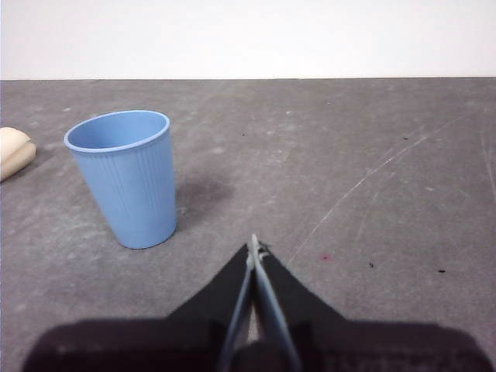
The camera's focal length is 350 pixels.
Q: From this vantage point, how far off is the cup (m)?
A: about 0.244m
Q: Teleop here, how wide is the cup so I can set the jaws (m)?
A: about 0.068m
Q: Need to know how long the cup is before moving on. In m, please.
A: about 0.120m
